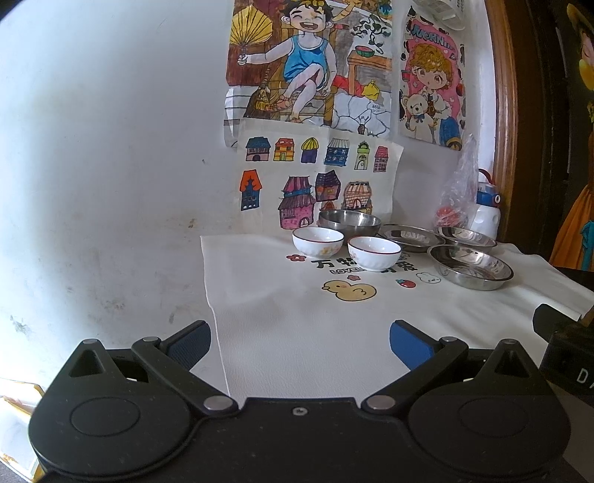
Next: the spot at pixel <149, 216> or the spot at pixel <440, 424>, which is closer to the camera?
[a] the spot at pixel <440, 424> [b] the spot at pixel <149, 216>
a
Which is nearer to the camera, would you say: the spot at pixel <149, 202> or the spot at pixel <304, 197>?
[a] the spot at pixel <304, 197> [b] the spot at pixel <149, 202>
b
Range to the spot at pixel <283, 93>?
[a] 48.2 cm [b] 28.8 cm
a
